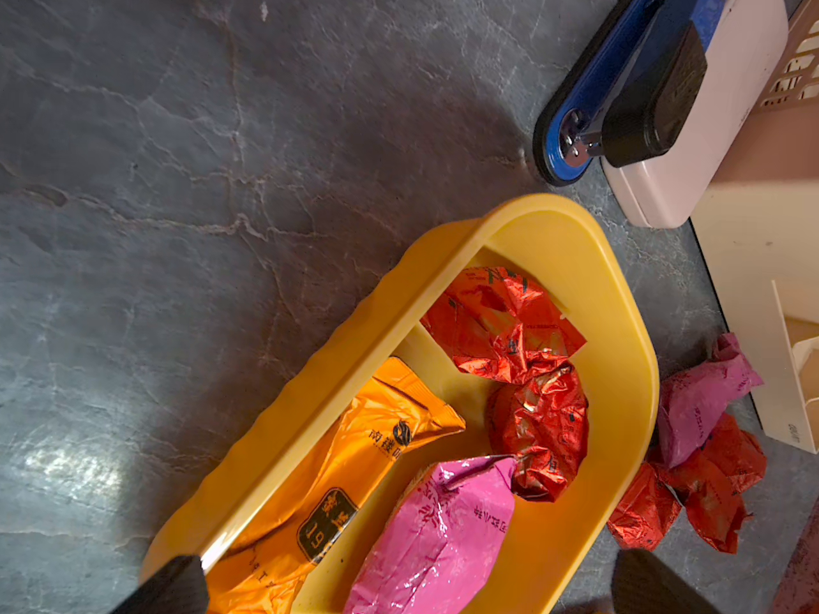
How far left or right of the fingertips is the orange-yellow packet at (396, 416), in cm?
left: 0.6 centimetres
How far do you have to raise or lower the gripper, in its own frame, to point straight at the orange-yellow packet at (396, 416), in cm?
down: 2.2 centimetres
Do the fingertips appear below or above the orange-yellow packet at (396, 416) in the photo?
below
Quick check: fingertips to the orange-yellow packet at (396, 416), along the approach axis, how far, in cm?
8.0 centimetres
